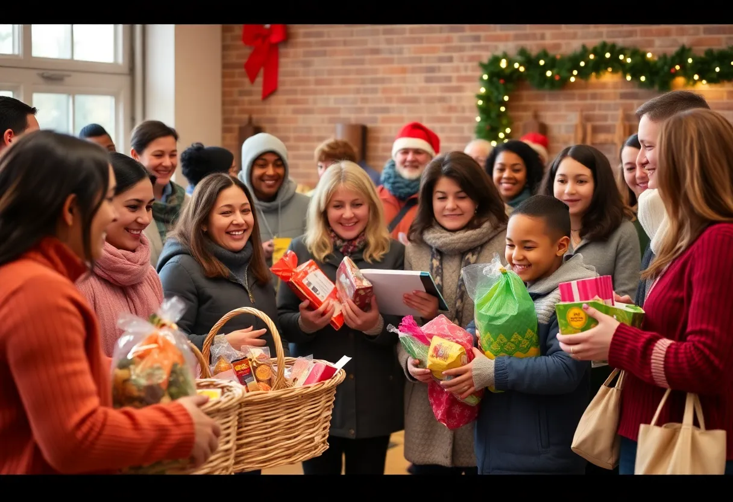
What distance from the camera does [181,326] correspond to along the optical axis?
8.74 feet

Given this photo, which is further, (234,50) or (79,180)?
(234,50)

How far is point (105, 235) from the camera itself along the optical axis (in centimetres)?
229

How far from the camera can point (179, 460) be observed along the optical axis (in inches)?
60.7

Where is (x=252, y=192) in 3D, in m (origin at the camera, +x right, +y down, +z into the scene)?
(-0.58, -0.30, 4.07)

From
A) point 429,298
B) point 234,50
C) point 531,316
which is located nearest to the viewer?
point 531,316

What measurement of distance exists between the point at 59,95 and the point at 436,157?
13.1ft

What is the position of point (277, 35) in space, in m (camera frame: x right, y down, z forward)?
(-0.80, -1.93, 7.17)

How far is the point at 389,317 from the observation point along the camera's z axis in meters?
2.99

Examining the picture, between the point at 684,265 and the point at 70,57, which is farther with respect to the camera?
the point at 70,57

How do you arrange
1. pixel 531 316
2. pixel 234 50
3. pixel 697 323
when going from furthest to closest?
pixel 234 50 > pixel 531 316 > pixel 697 323

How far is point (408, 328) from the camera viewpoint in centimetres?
243

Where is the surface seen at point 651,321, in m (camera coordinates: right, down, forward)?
(0.67, 0.17, 1.88)

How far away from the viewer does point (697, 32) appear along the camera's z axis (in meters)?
5.98

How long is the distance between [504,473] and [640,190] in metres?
1.54

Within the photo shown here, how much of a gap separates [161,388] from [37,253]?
0.35 metres

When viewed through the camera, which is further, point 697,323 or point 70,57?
point 70,57

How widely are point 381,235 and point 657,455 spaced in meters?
1.54

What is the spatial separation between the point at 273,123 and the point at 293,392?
5657 millimetres

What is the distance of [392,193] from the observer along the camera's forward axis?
14.6ft

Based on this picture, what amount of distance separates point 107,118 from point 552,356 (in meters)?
5.08

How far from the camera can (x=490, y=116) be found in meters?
6.50

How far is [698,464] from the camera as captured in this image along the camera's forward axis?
175cm
